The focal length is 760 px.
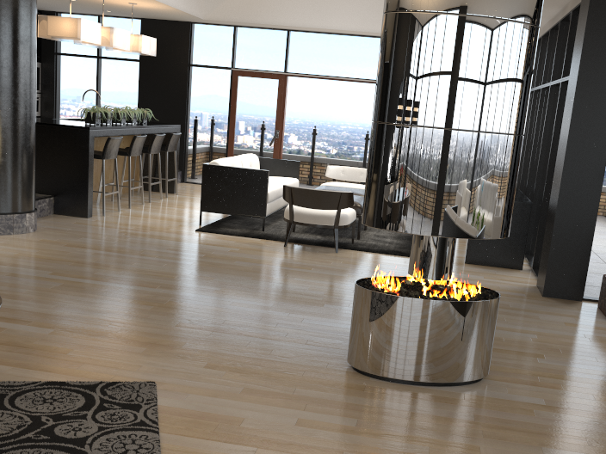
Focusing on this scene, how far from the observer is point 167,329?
506cm

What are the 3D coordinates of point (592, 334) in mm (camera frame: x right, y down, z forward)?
(2264, 837, 5862)

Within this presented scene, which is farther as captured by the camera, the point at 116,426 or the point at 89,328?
the point at 89,328

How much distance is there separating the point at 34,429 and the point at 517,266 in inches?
237

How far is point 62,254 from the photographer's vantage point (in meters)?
7.07

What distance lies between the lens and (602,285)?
669 cm

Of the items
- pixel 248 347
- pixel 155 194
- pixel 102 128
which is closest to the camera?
pixel 248 347

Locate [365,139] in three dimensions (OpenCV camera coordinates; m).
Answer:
(1.21, -1.67, 14.77)

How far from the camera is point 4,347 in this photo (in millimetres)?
4452

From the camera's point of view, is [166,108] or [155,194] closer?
[155,194]

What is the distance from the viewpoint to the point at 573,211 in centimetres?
686

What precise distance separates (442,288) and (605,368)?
4.86ft

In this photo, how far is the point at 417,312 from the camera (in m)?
4.30

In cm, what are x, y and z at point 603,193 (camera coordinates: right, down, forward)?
(274, -31, 690)

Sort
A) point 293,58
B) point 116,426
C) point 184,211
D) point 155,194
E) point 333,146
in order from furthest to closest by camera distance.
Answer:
point 333,146
point 293,58
point 155,194
point 184,211
point 116,426

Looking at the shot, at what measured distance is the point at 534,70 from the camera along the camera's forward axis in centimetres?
1120

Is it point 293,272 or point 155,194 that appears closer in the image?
point 293,272

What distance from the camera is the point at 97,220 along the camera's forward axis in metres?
9.01

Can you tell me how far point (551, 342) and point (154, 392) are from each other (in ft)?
10.0

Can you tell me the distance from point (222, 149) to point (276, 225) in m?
4.15

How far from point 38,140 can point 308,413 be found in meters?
6.39

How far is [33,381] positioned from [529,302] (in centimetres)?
444

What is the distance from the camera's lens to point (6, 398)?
3.70 m
